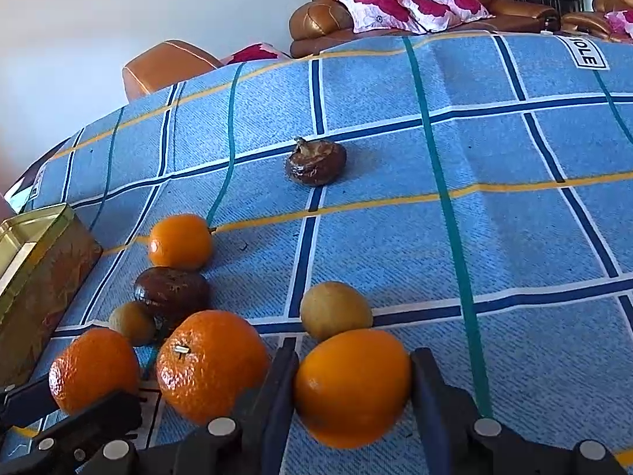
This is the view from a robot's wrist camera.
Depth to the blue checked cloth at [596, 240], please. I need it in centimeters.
Roughly 15.6 cm
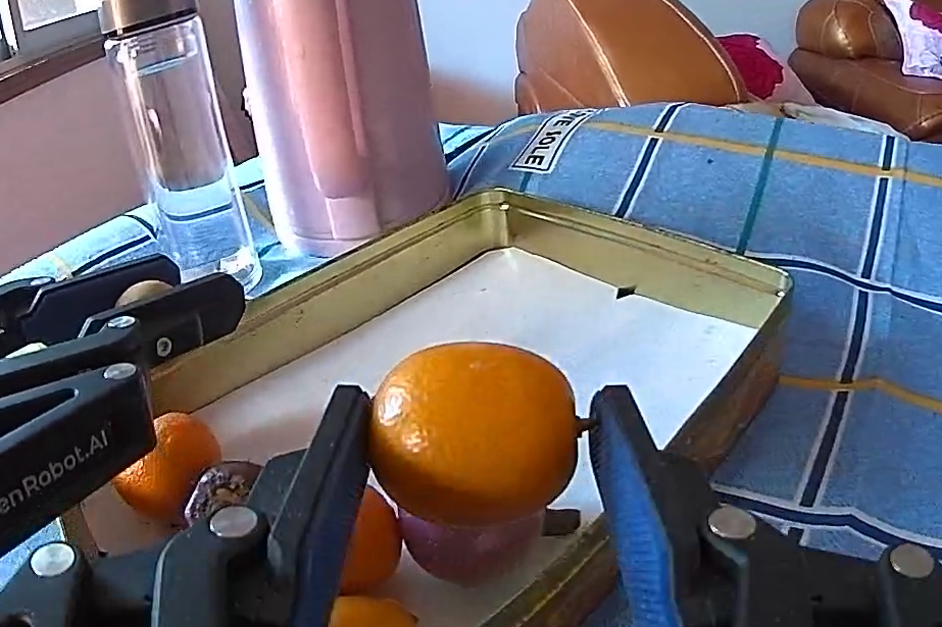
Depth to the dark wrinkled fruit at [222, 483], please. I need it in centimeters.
Roughly 19.9 cm
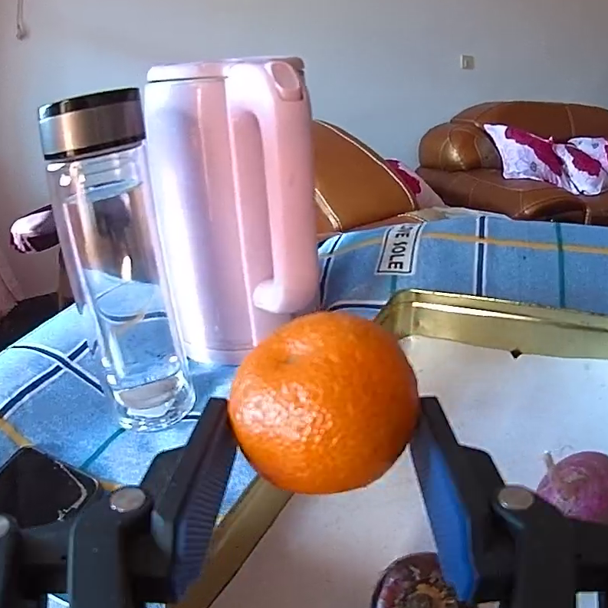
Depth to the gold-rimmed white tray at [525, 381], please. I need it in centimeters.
Roughly 30.4 cm
